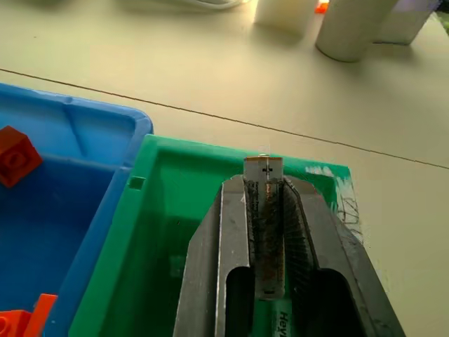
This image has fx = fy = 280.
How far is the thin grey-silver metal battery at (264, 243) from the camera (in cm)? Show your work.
Real size ~ 4.9 cm
Edge pixels: (263, 156), (265, 299)
Size in the image = sqrt((265 - 263)**2 + (299 - 156)**2) = 143 px
Distance from the camera = focal length * real size / size in the image = 280 * 4.9 / 143 = 9.6 cm
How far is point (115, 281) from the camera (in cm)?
10.8
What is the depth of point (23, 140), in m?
0.187
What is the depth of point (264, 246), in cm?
9.2
